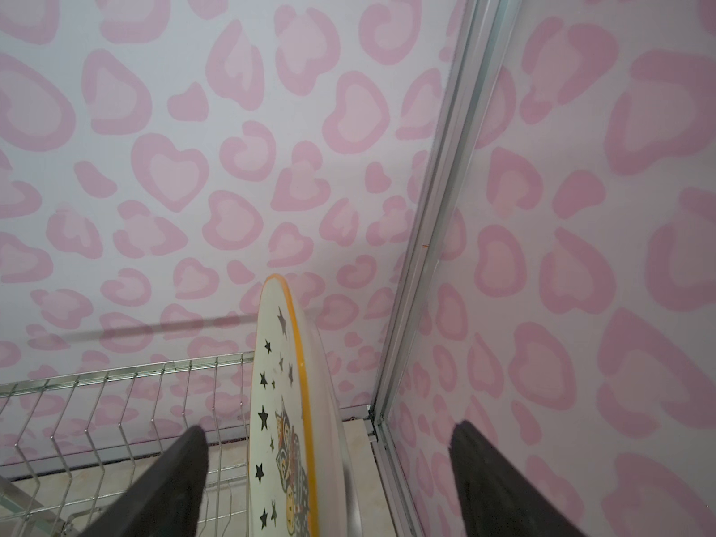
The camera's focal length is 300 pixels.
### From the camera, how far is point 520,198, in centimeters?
29.1

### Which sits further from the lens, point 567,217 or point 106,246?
point 106,246

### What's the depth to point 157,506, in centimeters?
6.6

